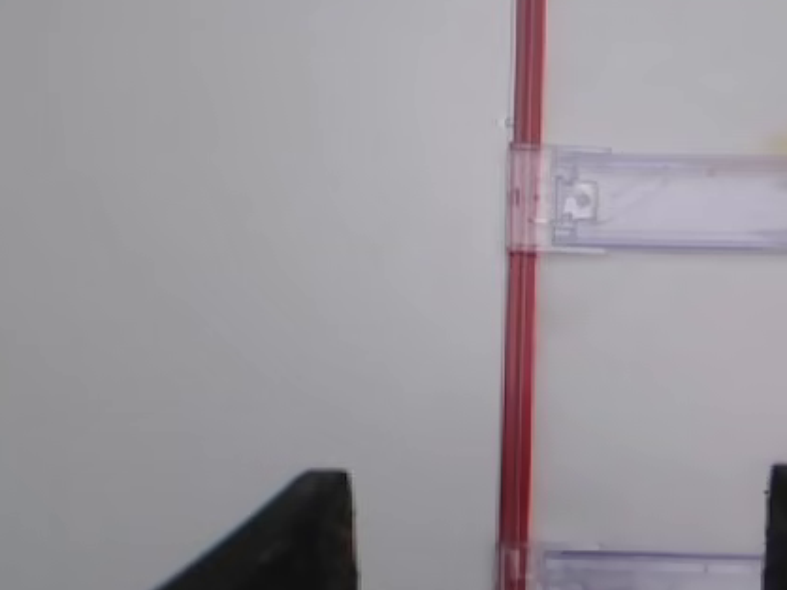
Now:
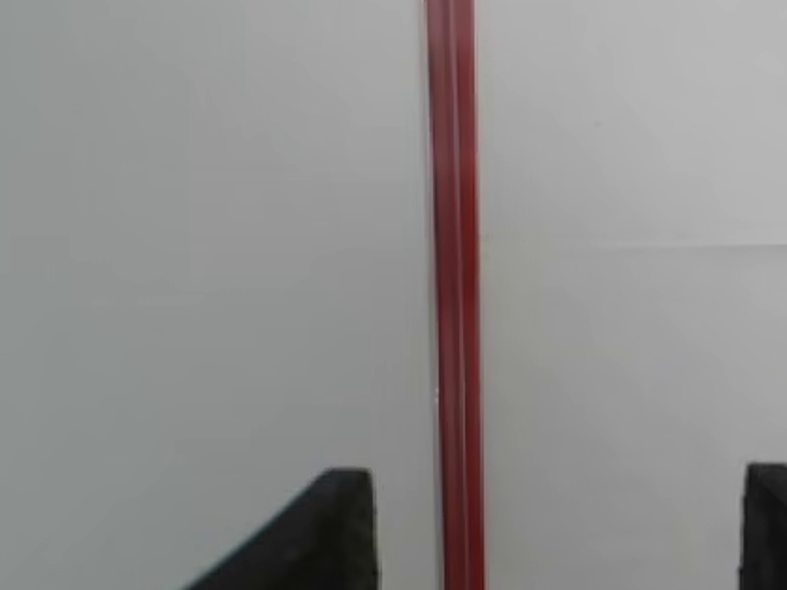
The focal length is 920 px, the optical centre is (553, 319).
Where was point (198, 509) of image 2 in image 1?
out of view
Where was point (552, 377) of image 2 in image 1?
out of view
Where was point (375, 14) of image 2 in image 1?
out of view
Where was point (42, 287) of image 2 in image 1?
out of view
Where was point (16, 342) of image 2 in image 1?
out of view
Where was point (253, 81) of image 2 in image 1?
out of view
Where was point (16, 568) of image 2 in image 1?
[226, 23]
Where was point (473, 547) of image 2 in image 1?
[540, 22]
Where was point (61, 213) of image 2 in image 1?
out of view
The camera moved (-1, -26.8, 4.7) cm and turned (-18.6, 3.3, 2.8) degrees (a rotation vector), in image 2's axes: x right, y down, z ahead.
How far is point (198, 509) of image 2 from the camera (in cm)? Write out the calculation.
Same point in image 1: out of view, so can't triangulate
Estimated depth ~ 23.3 cm
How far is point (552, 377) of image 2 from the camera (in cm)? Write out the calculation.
Same point in image 1: out of view, so can't triangulate
Estimated depth ~ 22.7 cm
